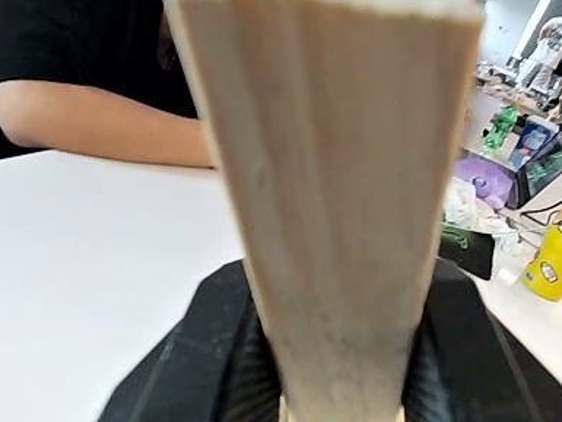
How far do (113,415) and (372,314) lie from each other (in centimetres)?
3.6

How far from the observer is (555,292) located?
61.7 centimetres

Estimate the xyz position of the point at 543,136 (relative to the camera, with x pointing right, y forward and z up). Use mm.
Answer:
(771, 1229, 220)

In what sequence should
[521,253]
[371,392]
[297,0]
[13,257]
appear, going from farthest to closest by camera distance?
1. [521,253]
2. [13,257]
3. [371,392]
4. [297,0]

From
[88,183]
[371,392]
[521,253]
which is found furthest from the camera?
[521,253]

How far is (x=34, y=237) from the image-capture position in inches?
16.15

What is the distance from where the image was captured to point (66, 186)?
19.31 inches

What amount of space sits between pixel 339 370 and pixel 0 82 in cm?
58.7

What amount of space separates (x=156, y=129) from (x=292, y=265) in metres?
0.545

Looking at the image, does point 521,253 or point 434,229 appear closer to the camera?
point 434,229

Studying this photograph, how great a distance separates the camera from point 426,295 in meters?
0.065

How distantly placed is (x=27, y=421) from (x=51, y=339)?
0.206ft

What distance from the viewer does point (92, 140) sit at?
1.766 feet

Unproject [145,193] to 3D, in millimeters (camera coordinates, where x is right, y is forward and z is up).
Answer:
(-152, 526, 19)

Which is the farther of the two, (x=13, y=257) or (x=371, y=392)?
(x=13, y=257)

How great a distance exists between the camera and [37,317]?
339mm

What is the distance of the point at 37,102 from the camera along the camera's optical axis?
0.517m

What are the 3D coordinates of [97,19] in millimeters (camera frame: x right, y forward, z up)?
(-229, 605, 240)

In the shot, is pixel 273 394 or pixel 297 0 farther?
pixel 273 394

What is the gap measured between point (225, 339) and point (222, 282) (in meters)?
0.014

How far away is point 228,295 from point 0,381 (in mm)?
289

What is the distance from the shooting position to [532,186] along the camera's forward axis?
991mm

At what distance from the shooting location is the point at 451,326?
5.9 centimetres
